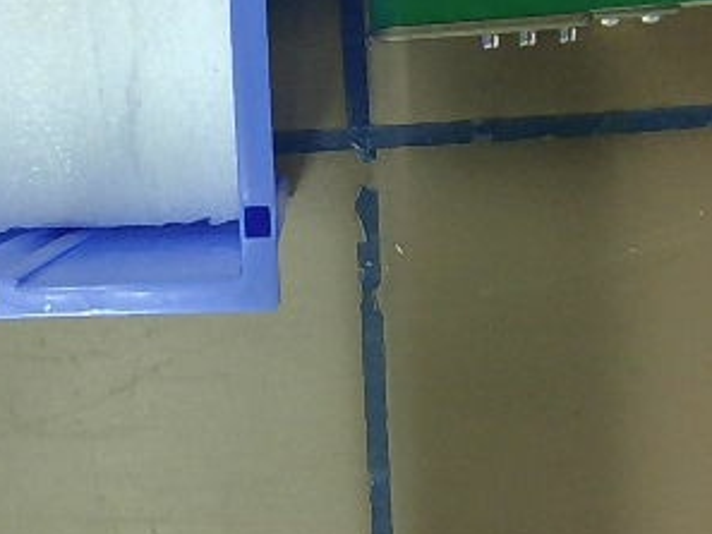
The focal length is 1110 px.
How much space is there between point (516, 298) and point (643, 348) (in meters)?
0.06

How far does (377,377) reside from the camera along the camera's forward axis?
51.0cm

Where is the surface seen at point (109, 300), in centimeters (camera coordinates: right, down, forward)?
(-8.1, 1.1, 36.0)

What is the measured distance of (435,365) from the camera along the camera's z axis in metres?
0.51

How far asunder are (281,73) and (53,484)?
0.717 ft

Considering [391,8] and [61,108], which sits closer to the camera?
[391,8]

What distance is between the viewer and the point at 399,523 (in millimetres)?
520

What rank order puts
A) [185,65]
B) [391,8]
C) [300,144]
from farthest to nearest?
[300,144] → [185,65] → [391,8]

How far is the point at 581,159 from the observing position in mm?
498

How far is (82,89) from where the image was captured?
454mm

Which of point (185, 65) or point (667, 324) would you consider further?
point (667, 324)

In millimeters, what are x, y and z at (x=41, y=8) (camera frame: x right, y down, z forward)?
(-130, -107, 448)

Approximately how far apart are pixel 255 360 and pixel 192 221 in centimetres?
7.8

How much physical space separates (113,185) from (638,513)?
0.28 meters

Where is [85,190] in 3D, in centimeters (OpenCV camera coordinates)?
(-11.4, -3.2, 46.0)

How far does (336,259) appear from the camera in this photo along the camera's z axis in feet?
1.64

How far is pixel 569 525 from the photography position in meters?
0.52

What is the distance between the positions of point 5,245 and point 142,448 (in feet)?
0.41

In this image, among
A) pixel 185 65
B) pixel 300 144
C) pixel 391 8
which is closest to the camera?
pixel 391 8

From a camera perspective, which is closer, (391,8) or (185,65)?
(391,8)

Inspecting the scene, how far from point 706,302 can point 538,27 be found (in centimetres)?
16.5

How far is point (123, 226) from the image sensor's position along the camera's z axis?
464mm

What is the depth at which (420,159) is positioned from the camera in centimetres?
49.6
